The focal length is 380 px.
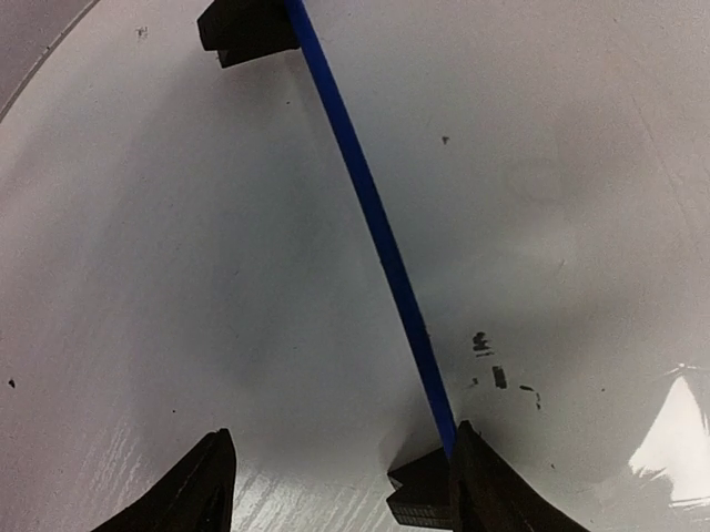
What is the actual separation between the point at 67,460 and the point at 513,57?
0.254 m

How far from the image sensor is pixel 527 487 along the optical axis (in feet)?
0.207

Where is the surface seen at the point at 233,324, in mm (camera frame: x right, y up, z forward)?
(-36, -21, 117)

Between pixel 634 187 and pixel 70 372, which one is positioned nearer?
pixel 70 372

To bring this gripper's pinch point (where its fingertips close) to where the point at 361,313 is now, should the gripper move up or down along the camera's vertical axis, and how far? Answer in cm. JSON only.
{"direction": "up", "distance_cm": 3.4}

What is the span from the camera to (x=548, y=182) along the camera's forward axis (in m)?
0.149

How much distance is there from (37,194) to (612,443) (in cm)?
28.8

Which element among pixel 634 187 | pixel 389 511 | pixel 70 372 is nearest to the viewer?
pixel 70 372

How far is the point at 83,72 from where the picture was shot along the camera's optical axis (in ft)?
0.353

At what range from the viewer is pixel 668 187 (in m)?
0.179

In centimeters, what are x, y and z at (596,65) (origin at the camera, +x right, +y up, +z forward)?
(14.8, 11.4, 16.9)

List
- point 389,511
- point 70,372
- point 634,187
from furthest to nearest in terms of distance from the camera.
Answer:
point 634,187 > point 389,511 > point 70,372

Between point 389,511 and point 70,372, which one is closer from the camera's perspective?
point 70,372

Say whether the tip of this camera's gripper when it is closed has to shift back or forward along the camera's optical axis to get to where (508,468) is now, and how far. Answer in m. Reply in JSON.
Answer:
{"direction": "back", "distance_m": 0.023}

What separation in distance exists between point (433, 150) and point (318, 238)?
56 mm

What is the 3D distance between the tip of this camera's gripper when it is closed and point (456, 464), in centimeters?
3.1

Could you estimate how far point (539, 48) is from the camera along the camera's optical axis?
15.7cm

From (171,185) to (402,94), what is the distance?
91mm

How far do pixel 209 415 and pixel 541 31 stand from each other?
0.236 meters

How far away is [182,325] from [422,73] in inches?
5.13

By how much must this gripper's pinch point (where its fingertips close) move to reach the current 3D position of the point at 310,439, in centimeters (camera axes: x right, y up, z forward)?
(-1.2, -1.0, 2.6)

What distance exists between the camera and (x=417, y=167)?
0.134 meters

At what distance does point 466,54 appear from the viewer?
14.5 centimetres

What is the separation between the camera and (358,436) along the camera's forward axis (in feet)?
0.404

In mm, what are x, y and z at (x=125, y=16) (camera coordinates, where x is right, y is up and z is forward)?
(-88, 98, 112)

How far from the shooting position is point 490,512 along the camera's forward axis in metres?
0.068
